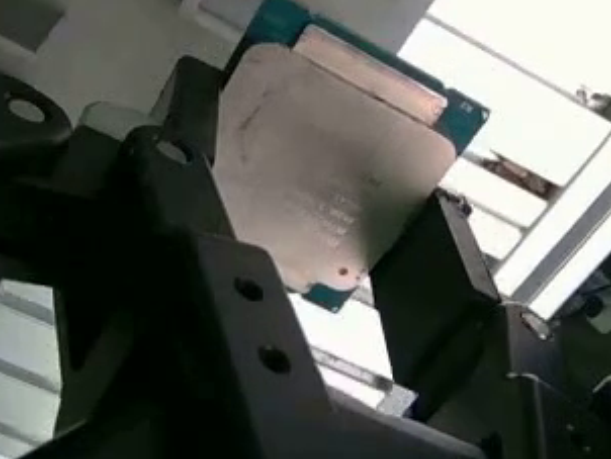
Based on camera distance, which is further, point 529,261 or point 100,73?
point 529,261

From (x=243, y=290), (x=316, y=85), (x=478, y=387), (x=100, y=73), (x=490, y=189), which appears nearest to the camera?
(x=243, y=290)

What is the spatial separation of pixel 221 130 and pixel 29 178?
0.047 metres

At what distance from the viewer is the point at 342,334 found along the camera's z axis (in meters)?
0.362

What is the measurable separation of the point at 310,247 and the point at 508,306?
4.4 centimetres

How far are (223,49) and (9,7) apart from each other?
7.3cm

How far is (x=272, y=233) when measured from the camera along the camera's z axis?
155 mm

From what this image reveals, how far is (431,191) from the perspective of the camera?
0.151m

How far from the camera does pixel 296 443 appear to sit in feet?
0.235

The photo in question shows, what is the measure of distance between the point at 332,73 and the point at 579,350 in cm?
139.6

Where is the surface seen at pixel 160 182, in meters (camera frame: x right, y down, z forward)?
(-0.019, -0.006, 0.102)

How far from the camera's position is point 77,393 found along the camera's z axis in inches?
3.92

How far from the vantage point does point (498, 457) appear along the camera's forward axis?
0.097 m

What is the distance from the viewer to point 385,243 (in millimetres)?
157

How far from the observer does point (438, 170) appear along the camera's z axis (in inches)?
5.84

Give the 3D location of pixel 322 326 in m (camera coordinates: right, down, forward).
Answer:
(0.007, 0.043, 0.358)

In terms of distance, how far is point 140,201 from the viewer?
10.0 centimetres

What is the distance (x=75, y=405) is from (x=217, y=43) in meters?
0.200

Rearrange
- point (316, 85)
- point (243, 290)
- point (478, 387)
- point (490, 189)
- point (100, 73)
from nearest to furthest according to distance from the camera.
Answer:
point (243, 290), point (478, 387), point (316, 85), point (100, 73), point (490, 189)

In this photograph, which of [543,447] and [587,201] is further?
[587,201]

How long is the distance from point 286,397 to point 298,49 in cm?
7.6

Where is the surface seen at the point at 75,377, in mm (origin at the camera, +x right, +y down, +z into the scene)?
(-29, 19, 102)

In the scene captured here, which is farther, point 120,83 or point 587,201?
point 587,201
